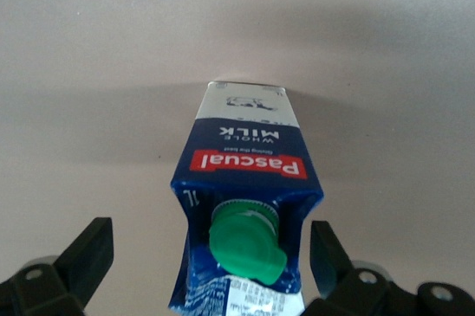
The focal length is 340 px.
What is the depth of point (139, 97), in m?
0.338
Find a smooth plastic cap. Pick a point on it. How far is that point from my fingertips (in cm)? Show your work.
Where the fingertips would meet: pixel (212, 238), depth ≈ 16.4 cm
Smooth plastic cap: pixel (244, 225), depth ≈ 14.4 cm
Ahead = object depth - fingertip depth = 14.4 - 16.4 = -2.0 cm
Right of the fingertips ≈ 1.5 cm
Down from the fingertips ≈ -1.4 cm
Total distance = √(ahead² + right² + down²) = √((-2.0)² + 1.5² + (-1.4)²) = 2.9 cm
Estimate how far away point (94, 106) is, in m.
0.343
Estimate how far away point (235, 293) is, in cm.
15.6
